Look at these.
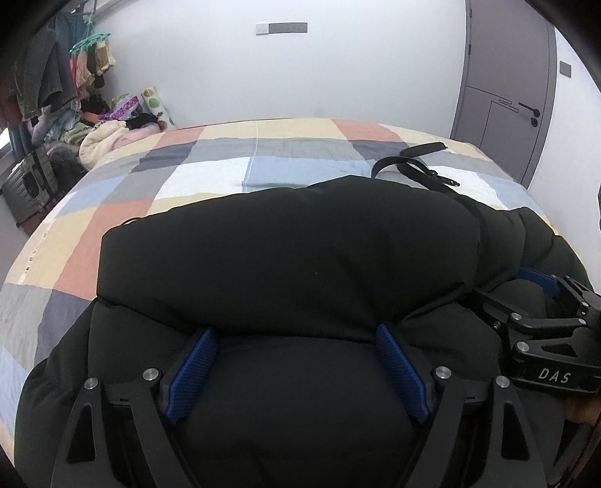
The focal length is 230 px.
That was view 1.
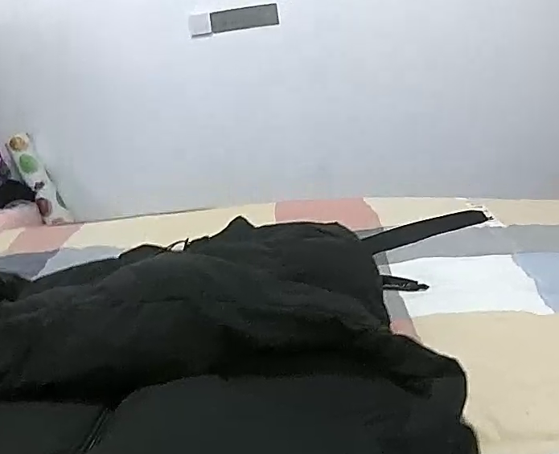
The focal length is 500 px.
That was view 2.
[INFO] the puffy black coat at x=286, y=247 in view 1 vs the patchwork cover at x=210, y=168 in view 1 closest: The puffy black coat
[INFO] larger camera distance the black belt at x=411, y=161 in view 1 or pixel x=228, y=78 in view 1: Pixel x=228, y=78 in view 1
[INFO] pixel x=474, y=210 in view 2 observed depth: 34.1 inches
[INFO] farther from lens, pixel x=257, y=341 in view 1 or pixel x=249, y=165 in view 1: Pixel x=249, y=165 in view 1
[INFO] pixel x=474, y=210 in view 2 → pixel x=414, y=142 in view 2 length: 40.0 inches
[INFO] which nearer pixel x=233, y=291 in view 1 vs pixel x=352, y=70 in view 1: Pixel x=233, y=291 in view 1
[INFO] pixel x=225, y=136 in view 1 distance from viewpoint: 24.5 inches
